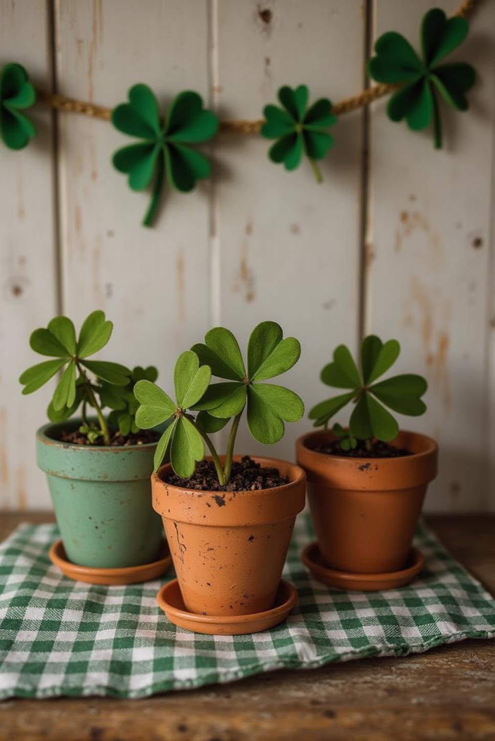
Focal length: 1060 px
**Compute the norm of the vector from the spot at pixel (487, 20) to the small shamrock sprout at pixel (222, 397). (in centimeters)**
36.6 cm

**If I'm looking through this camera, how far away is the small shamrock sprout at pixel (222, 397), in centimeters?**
63.2 cm

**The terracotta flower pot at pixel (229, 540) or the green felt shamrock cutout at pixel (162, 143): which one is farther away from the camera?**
The green felt shamrock cutout

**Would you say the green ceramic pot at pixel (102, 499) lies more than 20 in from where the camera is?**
Yes

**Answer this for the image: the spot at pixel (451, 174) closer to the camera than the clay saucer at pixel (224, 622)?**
No

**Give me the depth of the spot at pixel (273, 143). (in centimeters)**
78.5 cm

